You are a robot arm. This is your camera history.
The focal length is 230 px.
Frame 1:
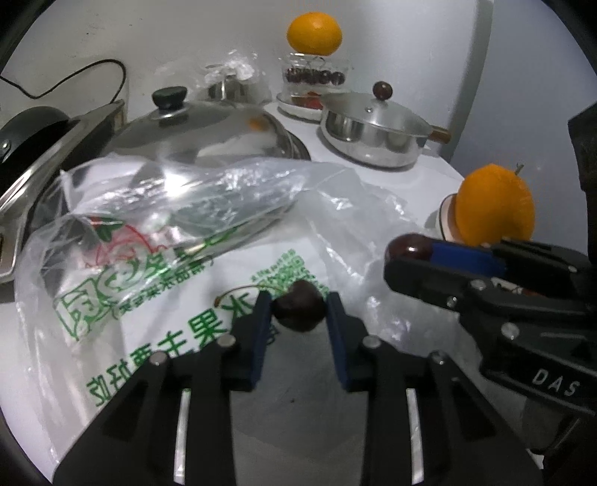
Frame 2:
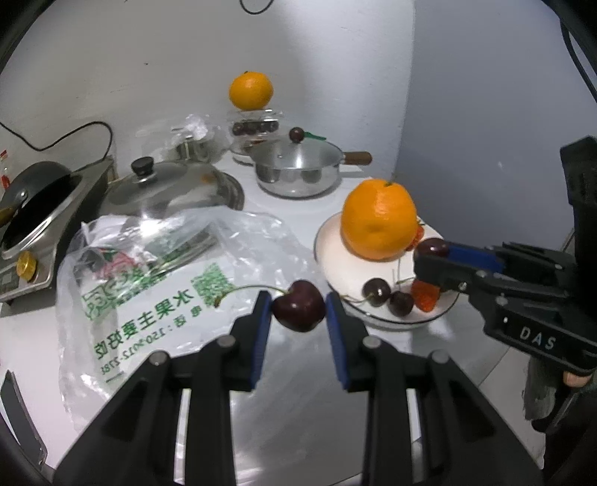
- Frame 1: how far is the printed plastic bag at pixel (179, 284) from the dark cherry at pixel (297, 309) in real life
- ~9.8 cm
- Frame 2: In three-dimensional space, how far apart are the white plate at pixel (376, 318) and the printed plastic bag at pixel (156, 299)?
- ~24.1 cm
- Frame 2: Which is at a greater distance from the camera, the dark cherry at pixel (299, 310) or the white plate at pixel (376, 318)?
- the white plate
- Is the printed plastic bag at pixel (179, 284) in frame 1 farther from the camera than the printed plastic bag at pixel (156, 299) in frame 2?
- no
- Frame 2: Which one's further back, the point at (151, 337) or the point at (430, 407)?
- the point at (151, 337)
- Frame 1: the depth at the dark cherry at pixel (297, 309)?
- ~10.9 cm
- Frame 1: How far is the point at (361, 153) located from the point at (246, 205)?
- ~19.3 cm
